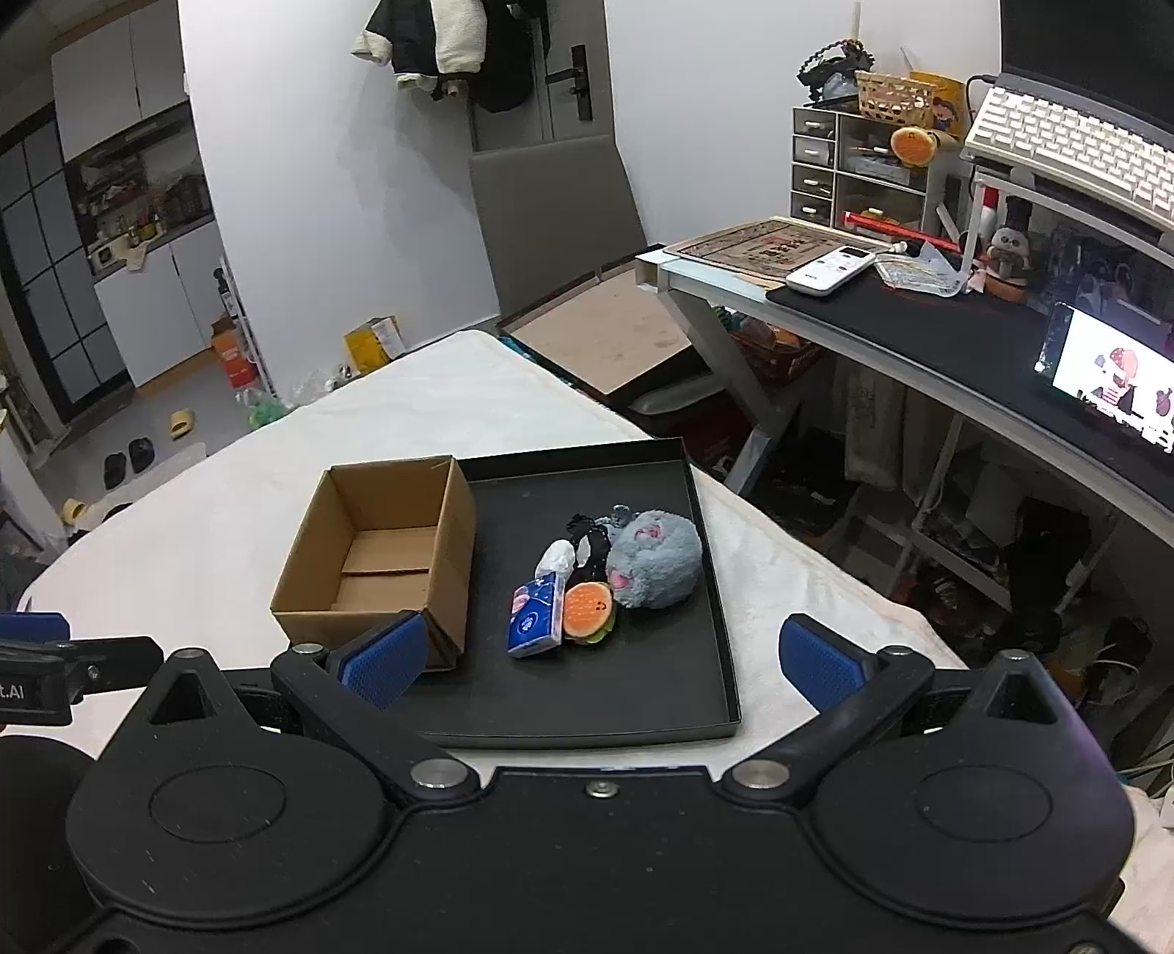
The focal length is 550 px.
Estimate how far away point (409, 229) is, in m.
1.56
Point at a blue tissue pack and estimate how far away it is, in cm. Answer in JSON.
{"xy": [535, 616], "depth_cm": 44.6}
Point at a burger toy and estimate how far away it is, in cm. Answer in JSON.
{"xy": [587, 613], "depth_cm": 45.0}
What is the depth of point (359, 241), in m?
1.49
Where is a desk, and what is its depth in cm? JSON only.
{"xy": [916, 346], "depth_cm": 38.3}
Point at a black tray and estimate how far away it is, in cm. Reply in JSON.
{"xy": [660, 704], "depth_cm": 41.2}
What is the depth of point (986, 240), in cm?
47.0
